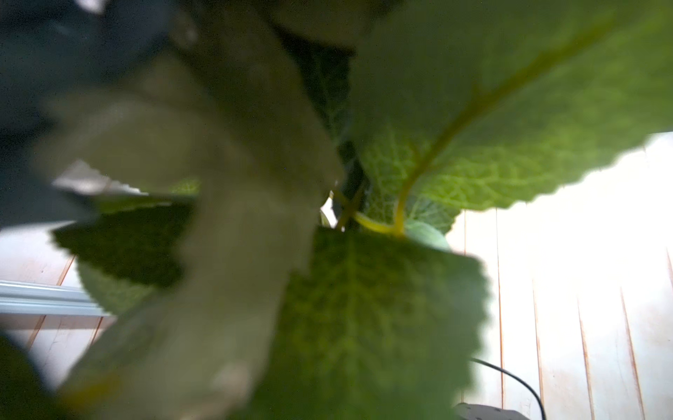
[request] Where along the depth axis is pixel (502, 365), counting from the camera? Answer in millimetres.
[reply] approx. 523 mm
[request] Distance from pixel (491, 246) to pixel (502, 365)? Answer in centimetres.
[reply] approx. 25.3 cm
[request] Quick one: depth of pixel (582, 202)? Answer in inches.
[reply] approx. 22.3 in
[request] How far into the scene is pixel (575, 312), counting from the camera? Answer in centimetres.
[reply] approx. 50.8 cm
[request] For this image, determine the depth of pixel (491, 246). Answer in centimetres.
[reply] approx. 60.7 cm
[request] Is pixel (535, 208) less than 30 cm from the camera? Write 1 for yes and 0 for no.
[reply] 0
